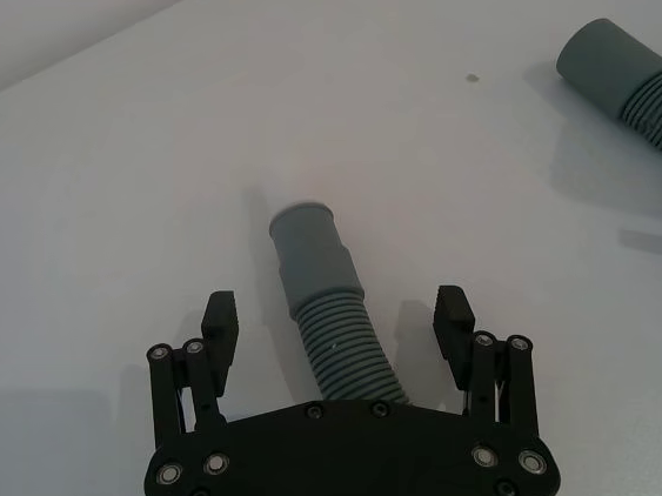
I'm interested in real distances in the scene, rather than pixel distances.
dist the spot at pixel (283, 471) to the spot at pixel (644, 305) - 15.0 cm
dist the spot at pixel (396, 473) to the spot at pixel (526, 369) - 5.6 cm
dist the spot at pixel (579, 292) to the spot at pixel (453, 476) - 11.2 cm
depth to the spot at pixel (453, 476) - 9.5 cm
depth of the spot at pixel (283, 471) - 9.7 cm
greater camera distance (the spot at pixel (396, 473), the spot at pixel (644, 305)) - the spot at pixel (644, 305)
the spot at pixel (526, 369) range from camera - 13.1 cm
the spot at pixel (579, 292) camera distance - 17.8 cm
